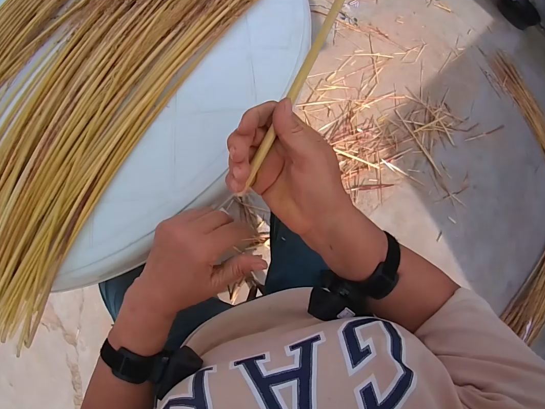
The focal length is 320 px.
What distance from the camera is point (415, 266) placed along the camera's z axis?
0.299 meters

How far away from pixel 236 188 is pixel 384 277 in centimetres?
16.3

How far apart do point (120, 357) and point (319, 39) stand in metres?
0.351

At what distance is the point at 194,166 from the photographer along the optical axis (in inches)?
13.54

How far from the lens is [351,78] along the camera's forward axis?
1.253 metres

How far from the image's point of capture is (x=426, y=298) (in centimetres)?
29.4

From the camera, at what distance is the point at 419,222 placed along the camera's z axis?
1.117m

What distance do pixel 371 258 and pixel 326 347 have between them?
89mm

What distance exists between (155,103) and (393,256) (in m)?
0.318

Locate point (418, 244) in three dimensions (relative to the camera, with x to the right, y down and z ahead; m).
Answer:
(0.551, 0.153, 1.089)

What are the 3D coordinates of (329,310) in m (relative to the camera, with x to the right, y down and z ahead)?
(0.057, 0.103, 0.293)

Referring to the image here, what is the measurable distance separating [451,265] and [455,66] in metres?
1.028

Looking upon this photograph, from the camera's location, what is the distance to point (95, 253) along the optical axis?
311 millimetres

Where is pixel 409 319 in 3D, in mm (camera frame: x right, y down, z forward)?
(149, 122, 299)

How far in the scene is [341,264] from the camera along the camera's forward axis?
0.945 ft

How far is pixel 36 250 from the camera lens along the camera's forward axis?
0.921ft

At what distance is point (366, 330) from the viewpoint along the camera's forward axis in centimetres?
25.0

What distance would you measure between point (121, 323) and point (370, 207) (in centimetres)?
98.1
